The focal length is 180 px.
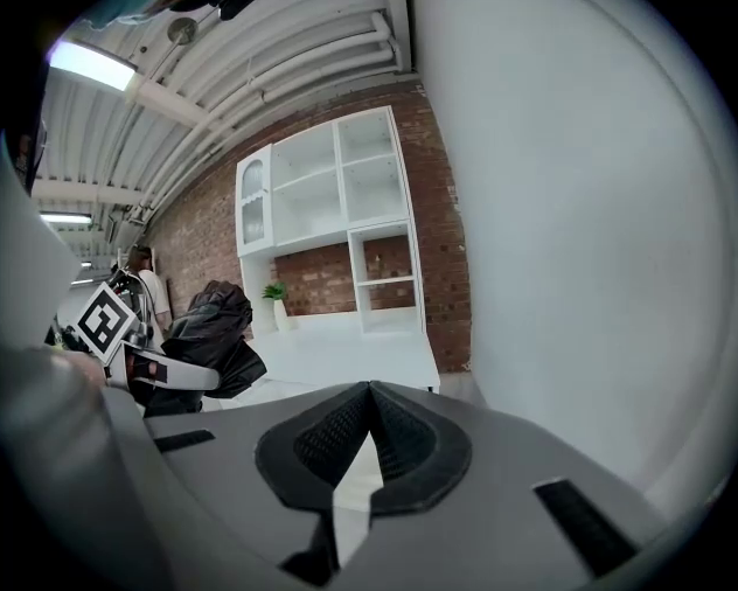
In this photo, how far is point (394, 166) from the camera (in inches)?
30.77

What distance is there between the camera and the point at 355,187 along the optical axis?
0.910 meters

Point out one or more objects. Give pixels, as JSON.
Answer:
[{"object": "umbrella", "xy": [211, 329]}]

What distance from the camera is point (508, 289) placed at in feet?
1.832

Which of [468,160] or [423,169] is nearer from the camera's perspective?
[468,160]

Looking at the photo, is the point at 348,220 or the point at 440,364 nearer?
the point at 348,220

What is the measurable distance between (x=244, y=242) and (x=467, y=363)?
1.590 m

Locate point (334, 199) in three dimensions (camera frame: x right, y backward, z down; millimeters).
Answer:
(-213, -1001, -597)

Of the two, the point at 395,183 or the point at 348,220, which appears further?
the point at 395,183

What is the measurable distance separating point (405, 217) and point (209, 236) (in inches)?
74.91

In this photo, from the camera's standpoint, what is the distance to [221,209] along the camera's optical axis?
4.274 feet

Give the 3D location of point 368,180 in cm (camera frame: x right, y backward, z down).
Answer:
(-0.4, -90.3, -65.8)

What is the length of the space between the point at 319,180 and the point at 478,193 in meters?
0.798

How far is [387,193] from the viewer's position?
0.943 meters

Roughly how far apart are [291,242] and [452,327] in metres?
1.050

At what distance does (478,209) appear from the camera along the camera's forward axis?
70.3cm

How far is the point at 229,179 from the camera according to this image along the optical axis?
1.250m

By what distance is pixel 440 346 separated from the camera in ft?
3.477
